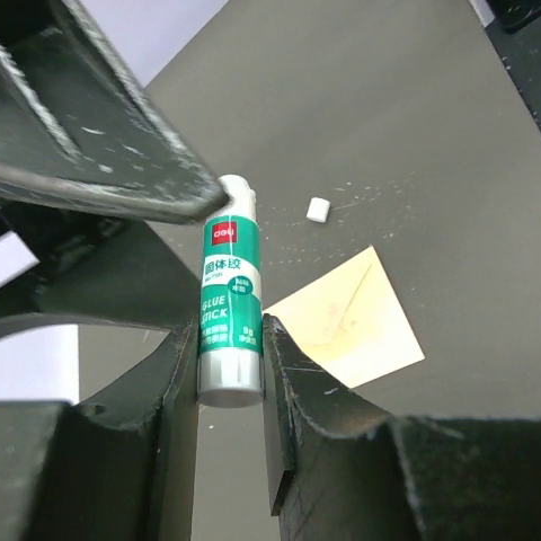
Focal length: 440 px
Width of the small white-and-green cylindrical glue stick seen at (231, 320) greater than 3 centimeters? (Y/N)
N
